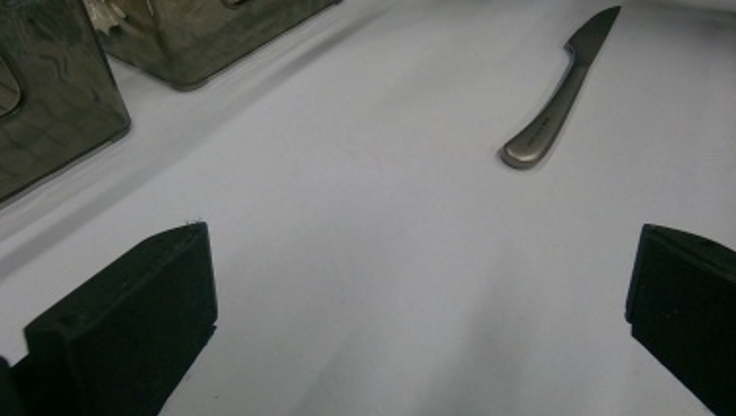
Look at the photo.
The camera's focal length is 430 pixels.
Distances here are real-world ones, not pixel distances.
Kindly provide the distance between the spot at pixel (660, 411) and the spot at pixel (642, 48).

Best guess: 25.9 cm.

What's the camera's distance to the spot at pixel (642, 48)?

29.2 cm or so.

Please tell me the depth of the spot at pixel (71, 116) as seen from the camera.

Close to 17.4 cm.

Which object, the spot at pixel (572, 246) or the spot at pixel (132, 367), has more distance to the camera?

The spot at pixel (572, 246) is farther.

Range to the spot at pixel (601, 32)?

About 29.8 cm from the camera.

What is the distance between the camera and the spot at pixel (75, 256)?

Its depth is about 15.6 cm.

Give the 3D distance separating the spot at pixel (601, 32) and the spot at pixel (71, 116).

Around 32.4 cm, point to point.

Find the depth of the spot at pixel (660, 411).

Roughly 13.2 cm from the viewpoint.

